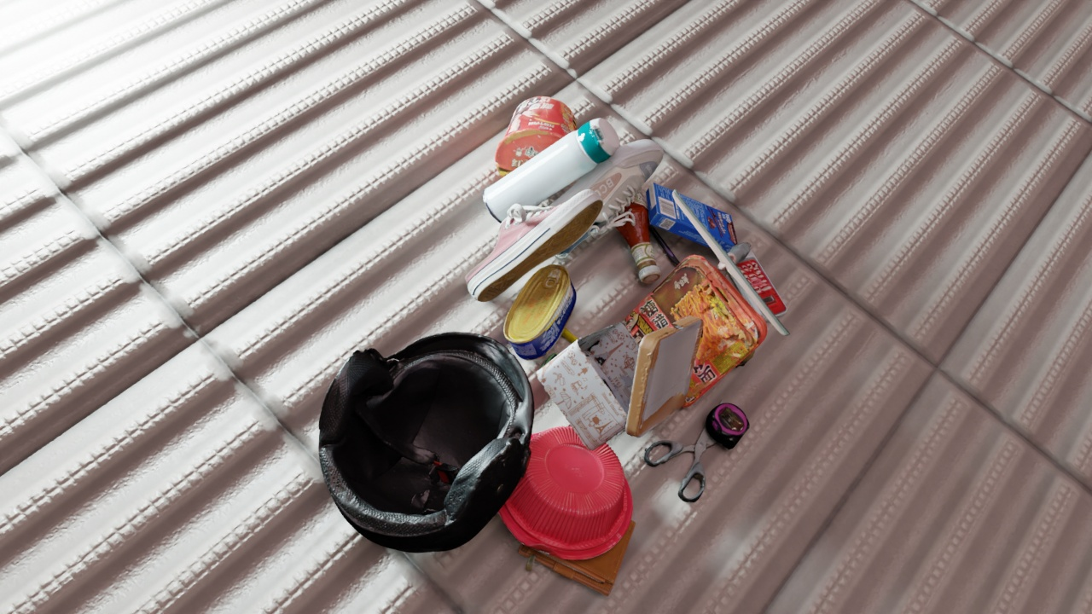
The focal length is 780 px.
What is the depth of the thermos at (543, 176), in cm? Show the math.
Opposite edges: (489, 212), (613, 128)
Actual size across the view ≈ 23.0 cm
Apparent size = √((613 − 489)² + (212 − 128)²) = 150 px
Depth = focal length × actual size ÷ apparent size = 780 × 23.0 ÷ 150 = 119.6 cm
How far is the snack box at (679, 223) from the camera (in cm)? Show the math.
Opposite edges: (647, 201), (736, 238)
Actual size across the view ≈ 15.7 cm
Apparent size = √((736 − 647)² + (238 − 201)²) = 96 px
Depth = focal length × actual size ÷ apparent size = 780 × 15.7 ÷ 96 = 127.6 cm
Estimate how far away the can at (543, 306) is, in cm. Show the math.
Opposite edges: (566, 269), (515, 354)
Actual size across the view ≈ 14.6 cm
Apparent size = √((566 − 515)² + (354 − 269)²) = 99 px
Depth = focal length × actual size ÷ apparent size = 780 × 14.6 ÷ 99 = 115.0 cm
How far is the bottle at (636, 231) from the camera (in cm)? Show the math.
Opposite edges: (632, 197), (649, 285)
Actual size across the view ≈ 14.5 cm
Apparent size = √((649 − 632)² + (285 − 197)²) = 90 px
Depth = focal length × actual size ÷ apparent size = 780 × 14.5 ÷ 90 = 125.7 cm
